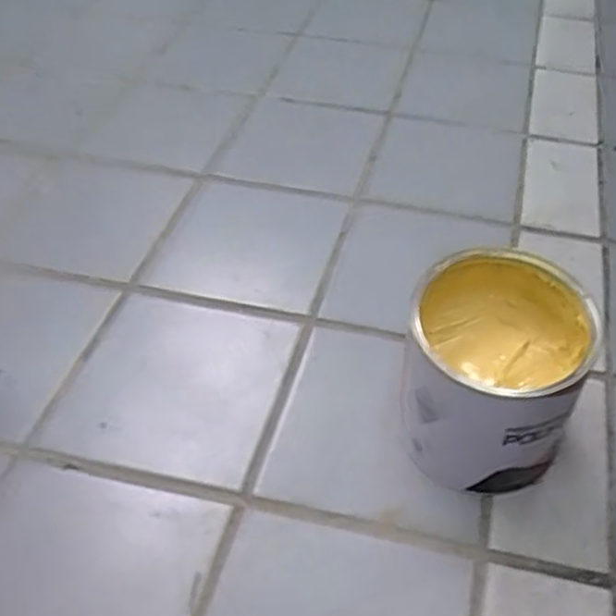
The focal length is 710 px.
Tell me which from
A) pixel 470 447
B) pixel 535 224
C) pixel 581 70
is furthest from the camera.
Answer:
pixel 581 70

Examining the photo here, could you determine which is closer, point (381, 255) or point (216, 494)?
point (216, 494)

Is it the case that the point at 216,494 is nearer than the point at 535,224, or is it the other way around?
the point at 216,494

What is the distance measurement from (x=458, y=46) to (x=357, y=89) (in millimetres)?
226

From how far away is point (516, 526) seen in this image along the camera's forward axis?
61.0cm

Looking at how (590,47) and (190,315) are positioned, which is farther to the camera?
(590,47)

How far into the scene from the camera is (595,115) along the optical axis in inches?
41.44

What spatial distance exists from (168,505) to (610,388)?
1.437 ft

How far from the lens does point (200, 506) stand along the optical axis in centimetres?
63.9

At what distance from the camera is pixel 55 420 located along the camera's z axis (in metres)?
0.71

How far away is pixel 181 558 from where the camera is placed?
60.6 cm

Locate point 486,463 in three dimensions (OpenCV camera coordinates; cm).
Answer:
(15.0, 12.9, 59.2)

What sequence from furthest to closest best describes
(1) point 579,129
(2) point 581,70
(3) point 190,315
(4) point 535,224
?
(2) point 581,70 > (1) point 579,129 > (4) point 535,224 > (3) point 190,315

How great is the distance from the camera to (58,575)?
1.982 feet

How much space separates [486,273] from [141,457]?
13.92 inches

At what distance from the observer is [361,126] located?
102.6 cm

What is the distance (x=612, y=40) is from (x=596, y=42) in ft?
0.11

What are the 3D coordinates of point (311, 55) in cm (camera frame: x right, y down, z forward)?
(0.6, -46.4, 126.9)

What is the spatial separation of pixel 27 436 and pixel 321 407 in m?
0.27

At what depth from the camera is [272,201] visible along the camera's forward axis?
37.20 inches

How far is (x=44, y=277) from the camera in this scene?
828 millimetres

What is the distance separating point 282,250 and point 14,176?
370 millimetres

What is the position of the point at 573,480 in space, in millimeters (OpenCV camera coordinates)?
(243, 157, 639)
